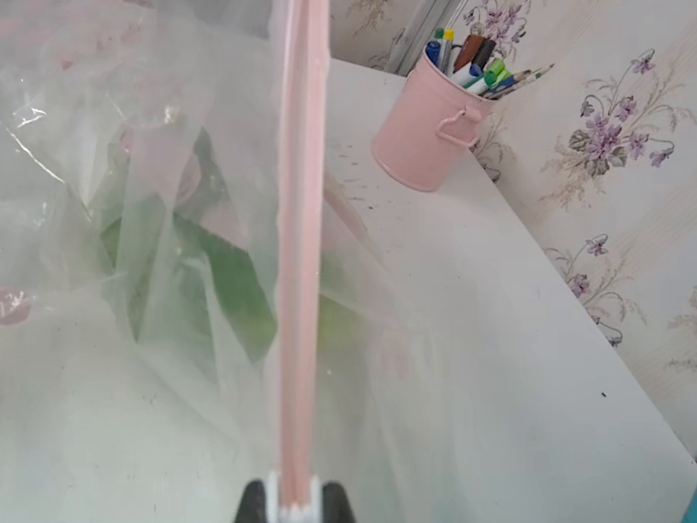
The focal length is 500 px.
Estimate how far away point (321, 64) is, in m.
0.09
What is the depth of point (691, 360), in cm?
47.7
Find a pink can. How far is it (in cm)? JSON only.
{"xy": [429, 130], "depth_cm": 51.2}
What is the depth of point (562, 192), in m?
0.59
